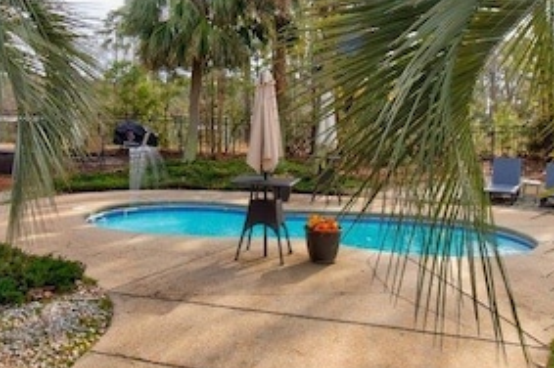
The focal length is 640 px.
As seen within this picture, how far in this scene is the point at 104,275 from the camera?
623 centimetres

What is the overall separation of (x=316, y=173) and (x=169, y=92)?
16.3m

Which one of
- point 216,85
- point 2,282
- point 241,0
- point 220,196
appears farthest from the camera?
point 216,85

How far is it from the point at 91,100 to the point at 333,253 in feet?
12.4

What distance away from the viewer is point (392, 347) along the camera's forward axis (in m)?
4.51

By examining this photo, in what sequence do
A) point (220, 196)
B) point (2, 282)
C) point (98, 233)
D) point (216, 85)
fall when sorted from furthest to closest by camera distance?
point (216, 85)
point (220, 196)
point (98, 233)
point (2, 282)

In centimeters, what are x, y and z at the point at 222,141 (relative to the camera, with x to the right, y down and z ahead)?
(-155, -119, 1774)

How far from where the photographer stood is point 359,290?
5.82 metres

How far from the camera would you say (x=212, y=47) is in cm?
1411

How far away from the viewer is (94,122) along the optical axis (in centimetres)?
365

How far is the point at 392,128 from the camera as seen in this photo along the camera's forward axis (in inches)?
78.3

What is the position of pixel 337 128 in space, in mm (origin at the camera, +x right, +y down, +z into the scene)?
(198, -189, 2155)

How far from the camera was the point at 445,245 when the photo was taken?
205cm

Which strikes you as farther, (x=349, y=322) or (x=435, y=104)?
(x=349, y=322)

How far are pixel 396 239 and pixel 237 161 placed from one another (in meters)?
13.7

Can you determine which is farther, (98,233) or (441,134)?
(98,233)

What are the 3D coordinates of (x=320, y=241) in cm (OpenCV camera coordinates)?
(43, 58, 670)

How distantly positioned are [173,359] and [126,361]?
1.00 feet

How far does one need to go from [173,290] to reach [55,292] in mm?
1037

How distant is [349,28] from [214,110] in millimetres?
15498

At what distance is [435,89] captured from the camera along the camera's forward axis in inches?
75.2

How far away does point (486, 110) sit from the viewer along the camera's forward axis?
7.73ft

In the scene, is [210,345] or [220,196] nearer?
[210,345]
